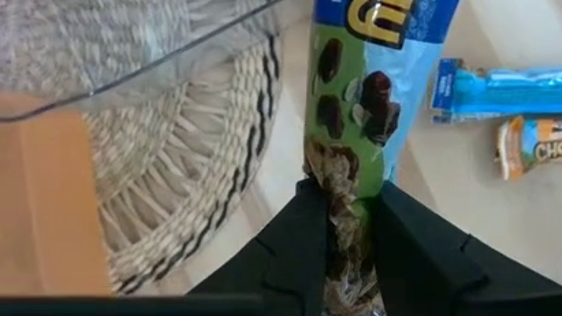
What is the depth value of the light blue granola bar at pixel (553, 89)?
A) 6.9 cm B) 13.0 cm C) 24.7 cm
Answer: C
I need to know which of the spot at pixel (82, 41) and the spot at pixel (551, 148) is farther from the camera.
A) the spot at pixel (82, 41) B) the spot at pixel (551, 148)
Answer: A
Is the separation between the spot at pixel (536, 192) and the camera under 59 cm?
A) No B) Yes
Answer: B
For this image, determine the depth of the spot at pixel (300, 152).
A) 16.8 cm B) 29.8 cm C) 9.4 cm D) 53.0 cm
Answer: B
